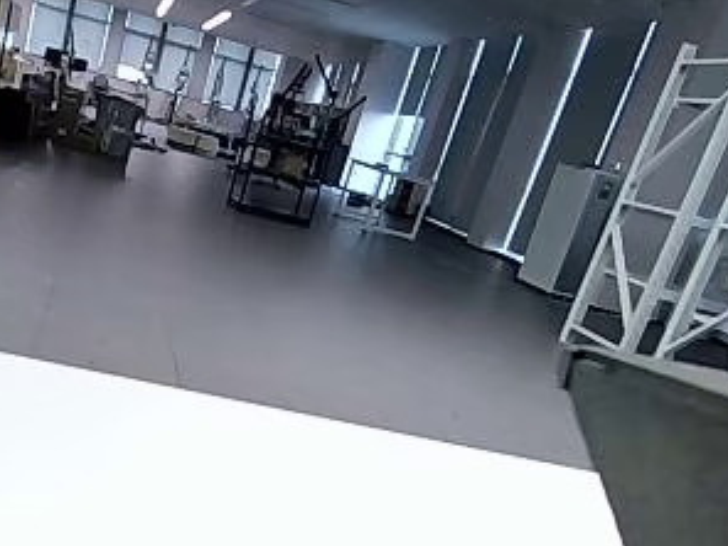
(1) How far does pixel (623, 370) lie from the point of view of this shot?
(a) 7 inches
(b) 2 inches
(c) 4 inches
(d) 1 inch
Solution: (c)
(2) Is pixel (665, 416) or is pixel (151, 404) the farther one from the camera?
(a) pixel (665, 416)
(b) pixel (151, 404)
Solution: (b)
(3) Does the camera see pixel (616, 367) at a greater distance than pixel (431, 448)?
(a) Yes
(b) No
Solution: (b)
